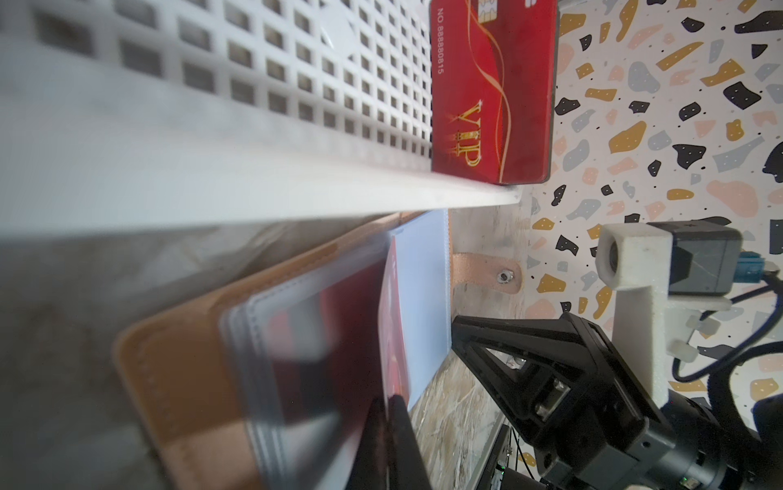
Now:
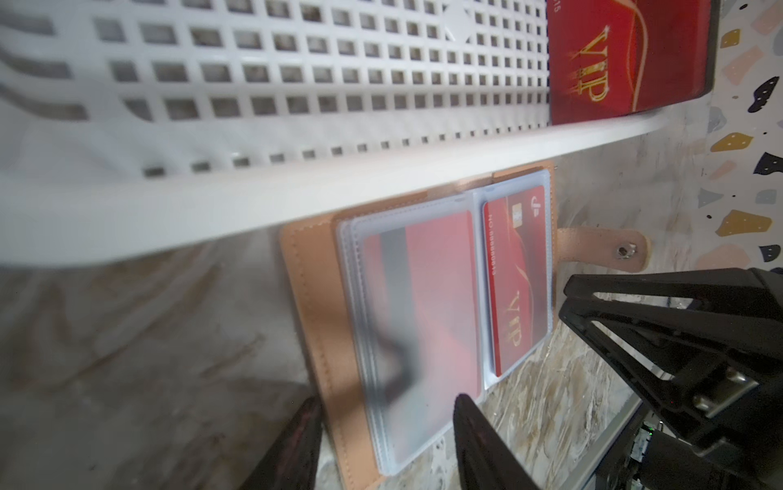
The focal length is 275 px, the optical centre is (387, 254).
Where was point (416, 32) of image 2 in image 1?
[278, 10]
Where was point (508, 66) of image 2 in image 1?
[394, 107]
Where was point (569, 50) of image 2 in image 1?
[450, 113]
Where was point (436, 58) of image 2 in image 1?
[306, 58]
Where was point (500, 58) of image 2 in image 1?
[386, 94]
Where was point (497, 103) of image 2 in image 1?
[380, 141]
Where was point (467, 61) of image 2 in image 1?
[349, 81]
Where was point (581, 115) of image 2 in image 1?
[458, 176]
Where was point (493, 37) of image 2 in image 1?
[380, 69]
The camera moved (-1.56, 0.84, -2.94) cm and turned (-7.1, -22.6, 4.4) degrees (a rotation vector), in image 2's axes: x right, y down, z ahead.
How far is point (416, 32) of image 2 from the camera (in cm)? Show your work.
Same point in image 1: (278, 10)
Lens distortion: small, but non-square pixels can throw off triangulation
Estimated depth ≈ 10.0 cm
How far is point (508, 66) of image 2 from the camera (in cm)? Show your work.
Same point in image 1: (394, 107)
Lens distortion: small, but non-square pixels can throw off triangulation
Estimated depth ≈ 13.2 cm
